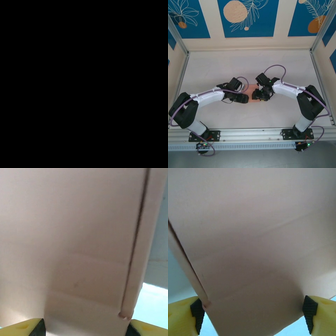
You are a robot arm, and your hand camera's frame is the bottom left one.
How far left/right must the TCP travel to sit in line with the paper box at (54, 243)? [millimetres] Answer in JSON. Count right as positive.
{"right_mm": -15}
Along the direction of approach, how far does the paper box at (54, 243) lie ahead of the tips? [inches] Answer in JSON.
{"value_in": 0.4}
